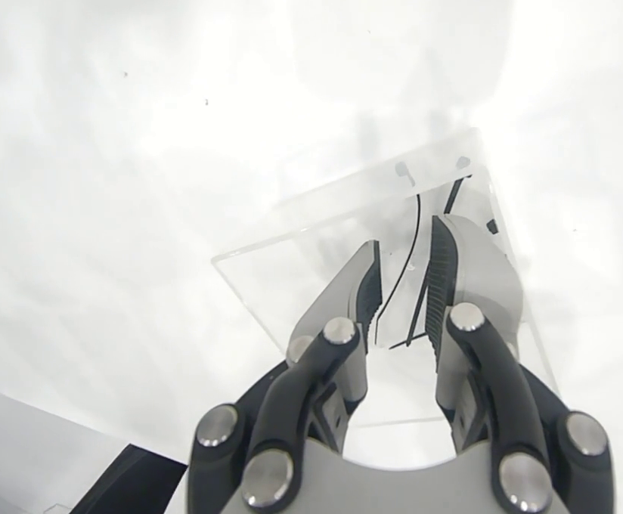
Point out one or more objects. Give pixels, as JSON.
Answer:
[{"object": "small clear box", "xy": [265, 277]}]

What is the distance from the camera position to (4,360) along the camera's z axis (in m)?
0.34

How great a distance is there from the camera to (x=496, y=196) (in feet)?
0.37

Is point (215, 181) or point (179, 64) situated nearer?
point (179, 64)

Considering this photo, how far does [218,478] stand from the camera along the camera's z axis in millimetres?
73

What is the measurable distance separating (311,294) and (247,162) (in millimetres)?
69

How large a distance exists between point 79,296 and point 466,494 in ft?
0.83

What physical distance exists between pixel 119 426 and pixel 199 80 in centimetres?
31.2

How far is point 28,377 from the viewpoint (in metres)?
0.34

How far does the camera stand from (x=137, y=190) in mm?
181

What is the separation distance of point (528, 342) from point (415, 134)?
0.354 feet

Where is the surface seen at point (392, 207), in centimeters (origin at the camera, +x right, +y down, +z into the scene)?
(3.3, -2.0, 13.2)

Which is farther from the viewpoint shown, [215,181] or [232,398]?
[232,398]

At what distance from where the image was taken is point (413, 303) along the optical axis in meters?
0.15

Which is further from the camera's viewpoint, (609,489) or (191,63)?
(191,63)

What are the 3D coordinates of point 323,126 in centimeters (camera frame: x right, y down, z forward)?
(0.6, -4.9, 12.6)

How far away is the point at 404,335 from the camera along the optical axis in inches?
6.49

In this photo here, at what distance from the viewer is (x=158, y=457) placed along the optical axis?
2.894ft
